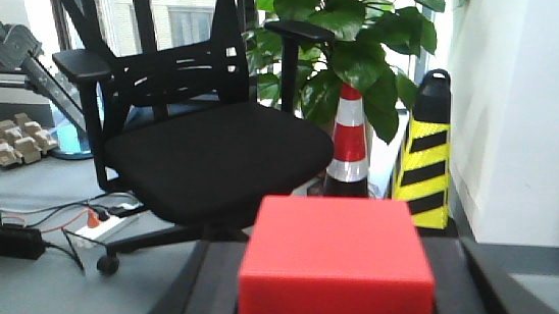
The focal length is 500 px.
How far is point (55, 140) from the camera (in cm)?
222.1
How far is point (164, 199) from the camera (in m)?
1.10
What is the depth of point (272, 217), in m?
0.10
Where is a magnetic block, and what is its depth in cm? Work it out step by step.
Position in the image: (337, 279)
Edge pixels: (239, 297), (433, 297)
Apparent size = 433 - 239 = 194 px
Actual size ≈ 3.3 cm
Distance = focal length × actual size / apparent size = 500 × 3.3 / 194 = 8.5 cm
